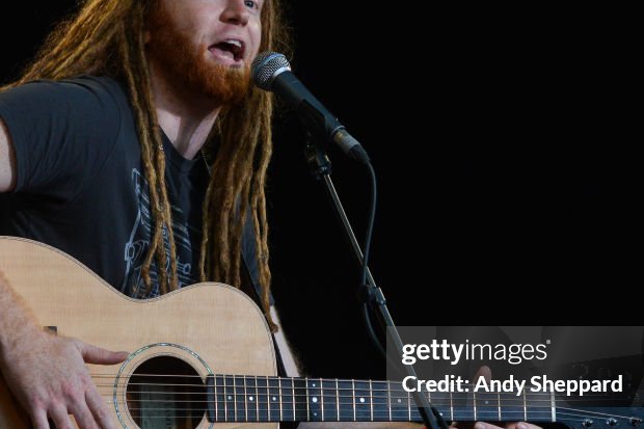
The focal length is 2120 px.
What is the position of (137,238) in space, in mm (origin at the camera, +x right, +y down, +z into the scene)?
(-419, 54, 4817)

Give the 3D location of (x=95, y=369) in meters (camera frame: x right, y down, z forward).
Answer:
(-0.45, 0.31, 4.23)

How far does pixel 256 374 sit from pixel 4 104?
89cm

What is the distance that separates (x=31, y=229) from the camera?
451 centimetres

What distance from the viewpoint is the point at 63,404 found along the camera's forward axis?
3.98 m

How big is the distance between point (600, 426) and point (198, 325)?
1.15m

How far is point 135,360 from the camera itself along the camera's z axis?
4372 mm

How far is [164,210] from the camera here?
16.2 ft

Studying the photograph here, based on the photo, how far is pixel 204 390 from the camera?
458 centimetres

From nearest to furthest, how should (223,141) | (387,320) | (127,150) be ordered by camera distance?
(387,320), (127,150), (223,141)

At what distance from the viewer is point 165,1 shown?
5542 mm

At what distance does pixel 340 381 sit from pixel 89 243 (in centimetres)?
75

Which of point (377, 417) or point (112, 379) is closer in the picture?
point (112, 379)

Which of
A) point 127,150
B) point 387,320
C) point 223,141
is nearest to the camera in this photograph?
point 387,320

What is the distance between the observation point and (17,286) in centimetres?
416

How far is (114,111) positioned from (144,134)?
0.50ft

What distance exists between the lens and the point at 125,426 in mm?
4272

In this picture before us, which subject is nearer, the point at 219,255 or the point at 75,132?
the point at 75,132

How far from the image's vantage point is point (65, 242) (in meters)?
4.57

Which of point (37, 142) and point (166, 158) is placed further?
point (166, 158)

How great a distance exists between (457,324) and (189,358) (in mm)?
3525

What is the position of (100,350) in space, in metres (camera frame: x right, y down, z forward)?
(-0.44, 0.27, 4.19)

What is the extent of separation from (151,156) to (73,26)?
1038 millimetres
